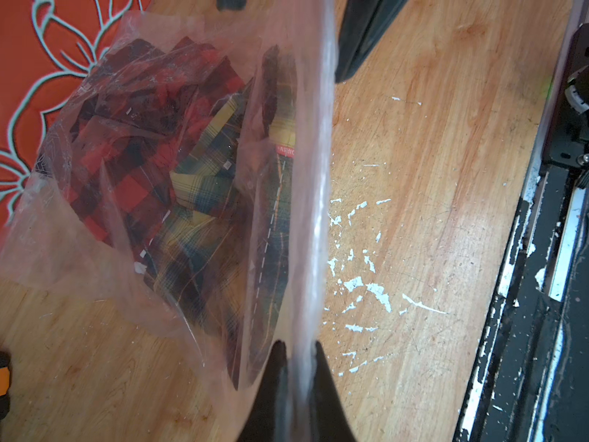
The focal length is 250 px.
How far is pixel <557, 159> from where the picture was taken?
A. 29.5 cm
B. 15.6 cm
A. 29.5 cm
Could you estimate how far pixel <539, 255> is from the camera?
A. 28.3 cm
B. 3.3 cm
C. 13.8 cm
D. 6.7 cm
A. 28.3 cm
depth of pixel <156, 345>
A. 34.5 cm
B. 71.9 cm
A. 34.5 cm
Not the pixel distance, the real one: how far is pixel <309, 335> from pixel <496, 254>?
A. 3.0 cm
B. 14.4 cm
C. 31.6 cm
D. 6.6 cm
C. 31.6 cm
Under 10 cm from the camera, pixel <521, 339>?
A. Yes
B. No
B. No
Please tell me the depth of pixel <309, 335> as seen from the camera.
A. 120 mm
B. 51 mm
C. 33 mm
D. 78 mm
D. 78 mm
